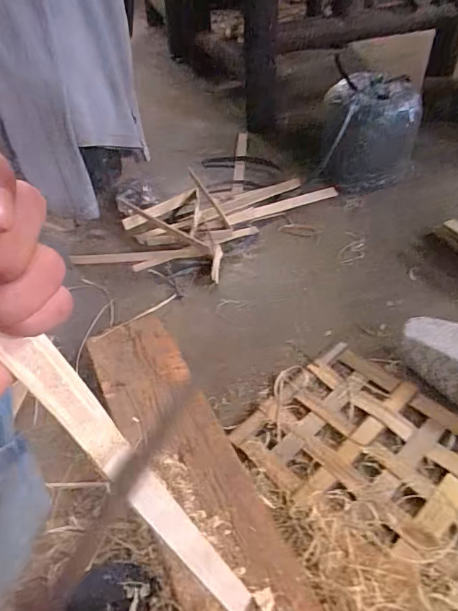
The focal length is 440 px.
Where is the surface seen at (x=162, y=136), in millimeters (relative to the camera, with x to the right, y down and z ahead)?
(-200, -506, 1311)

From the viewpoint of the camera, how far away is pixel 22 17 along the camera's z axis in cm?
60.4

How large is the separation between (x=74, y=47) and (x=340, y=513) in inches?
27.58

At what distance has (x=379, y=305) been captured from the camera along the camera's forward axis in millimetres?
703

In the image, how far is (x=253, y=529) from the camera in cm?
43.5

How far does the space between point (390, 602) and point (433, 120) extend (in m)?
1.075

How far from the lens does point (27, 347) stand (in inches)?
8.14

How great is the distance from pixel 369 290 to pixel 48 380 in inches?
23.70

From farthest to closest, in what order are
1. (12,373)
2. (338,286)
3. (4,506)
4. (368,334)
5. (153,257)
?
(153,257) → (338,286) → (368,334) → (4,506) → (12,373)

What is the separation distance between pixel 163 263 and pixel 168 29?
4.949 feet

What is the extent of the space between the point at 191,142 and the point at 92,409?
3.893 ft

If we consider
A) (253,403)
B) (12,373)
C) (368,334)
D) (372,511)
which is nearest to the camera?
(12,373)

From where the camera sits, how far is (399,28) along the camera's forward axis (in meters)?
1.113

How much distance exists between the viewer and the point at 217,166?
3.494ft

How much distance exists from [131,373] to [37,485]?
20.5 centimetres

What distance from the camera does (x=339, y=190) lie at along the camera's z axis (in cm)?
92.3

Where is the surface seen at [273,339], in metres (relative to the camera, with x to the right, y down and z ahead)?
(0.068, 0.053, 0.672)

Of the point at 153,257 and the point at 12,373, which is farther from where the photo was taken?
the point at 153,257

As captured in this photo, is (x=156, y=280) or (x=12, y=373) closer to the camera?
(x=12, y=373)

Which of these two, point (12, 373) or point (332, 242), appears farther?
point (332, 242)

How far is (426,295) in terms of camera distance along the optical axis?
71.0 centimetres

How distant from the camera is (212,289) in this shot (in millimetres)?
754

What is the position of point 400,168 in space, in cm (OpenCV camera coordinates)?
(34.7, -27.7, 88.5)
